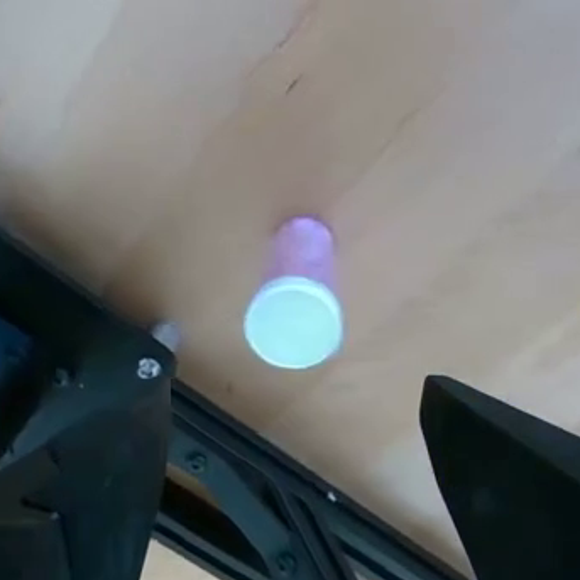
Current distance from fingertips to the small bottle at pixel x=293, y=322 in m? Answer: 0.048m
